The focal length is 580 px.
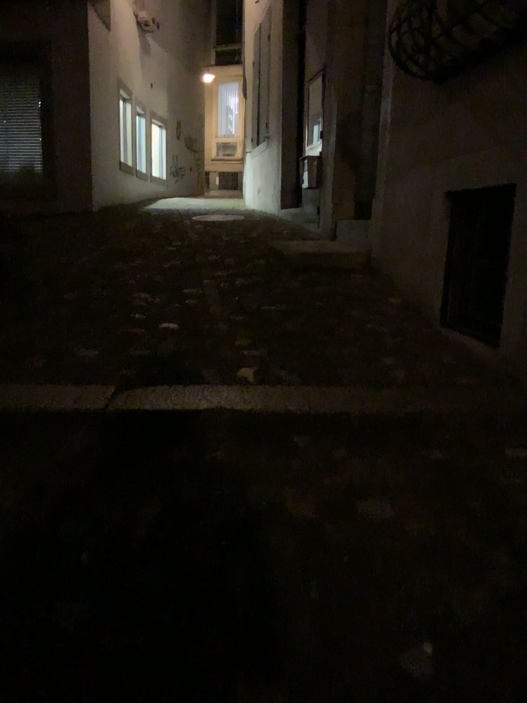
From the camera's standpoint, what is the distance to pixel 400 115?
3.75m

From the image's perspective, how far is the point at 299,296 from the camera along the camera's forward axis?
3.72 metres

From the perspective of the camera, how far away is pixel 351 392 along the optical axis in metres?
2.37

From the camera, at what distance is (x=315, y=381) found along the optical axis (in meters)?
2.49

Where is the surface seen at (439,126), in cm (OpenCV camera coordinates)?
(98, -121, 322)

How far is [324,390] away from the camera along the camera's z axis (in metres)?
2.36

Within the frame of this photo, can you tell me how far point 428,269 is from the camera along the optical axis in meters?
3.41

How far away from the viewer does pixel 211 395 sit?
2264 mm

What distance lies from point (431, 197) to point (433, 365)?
1133mm

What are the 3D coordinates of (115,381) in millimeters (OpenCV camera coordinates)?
(-605, 156, 2389)

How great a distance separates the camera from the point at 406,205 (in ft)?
12.2

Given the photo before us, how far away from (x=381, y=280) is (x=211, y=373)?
2.05m

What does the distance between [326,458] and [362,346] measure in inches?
39.9

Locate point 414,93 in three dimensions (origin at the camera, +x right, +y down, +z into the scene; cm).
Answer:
(93, -153, 355)

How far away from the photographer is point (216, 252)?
15.9 feet
